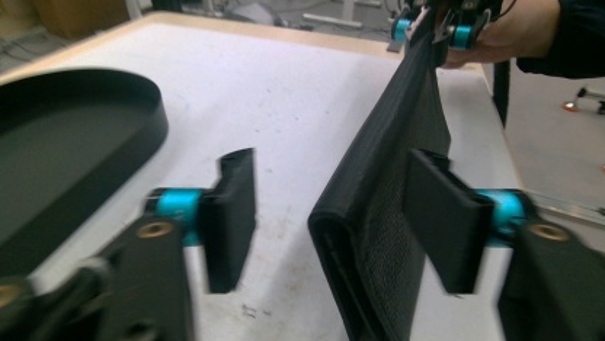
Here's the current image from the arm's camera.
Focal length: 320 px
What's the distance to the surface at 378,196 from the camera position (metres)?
around 0.101 metres
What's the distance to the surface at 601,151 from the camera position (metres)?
around 1.385 metres
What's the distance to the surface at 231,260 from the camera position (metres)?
around 0.079 metres
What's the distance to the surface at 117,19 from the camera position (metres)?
around 2.158 metres
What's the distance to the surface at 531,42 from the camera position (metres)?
around 0.312 metres
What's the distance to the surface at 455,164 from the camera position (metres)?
around 0.265 metres
